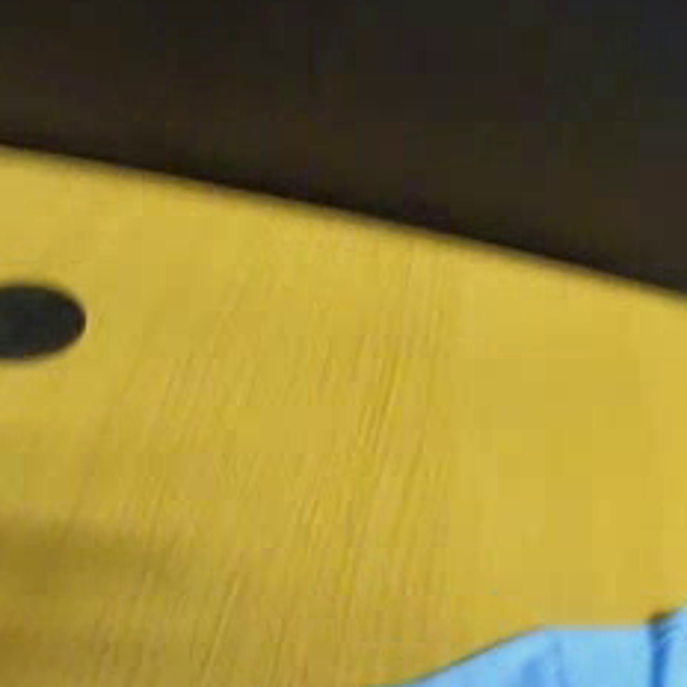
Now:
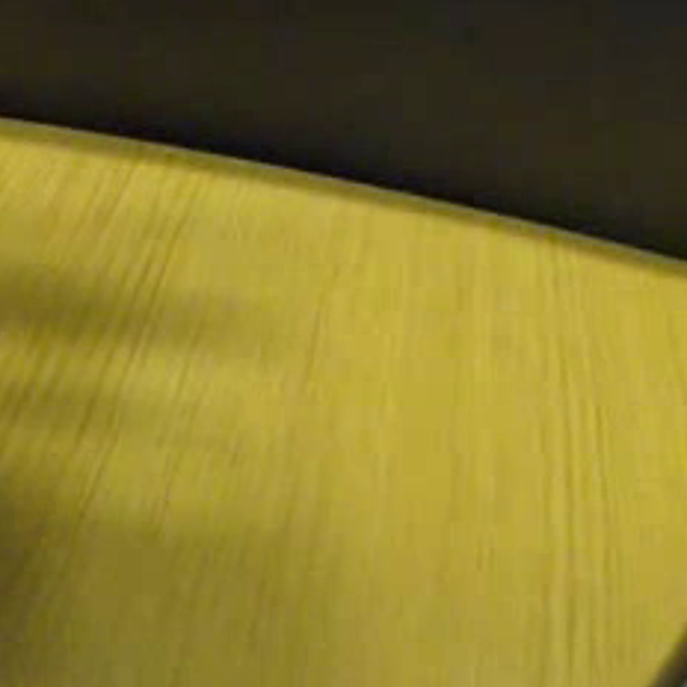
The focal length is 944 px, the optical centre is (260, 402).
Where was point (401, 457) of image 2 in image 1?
[643, 423]
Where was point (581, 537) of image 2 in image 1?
out of view
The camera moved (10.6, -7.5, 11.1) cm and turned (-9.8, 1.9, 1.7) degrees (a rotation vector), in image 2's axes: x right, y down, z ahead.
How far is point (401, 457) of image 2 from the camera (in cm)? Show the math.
Same point in image 1: (643, 423)
Lens distortion: too large to triangulate
Estimated depth ~ 25.8 cm
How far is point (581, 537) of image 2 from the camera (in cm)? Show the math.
Same point in image 1: out of view, so can't triangulate
Estimated depth ~ 24.9 cm
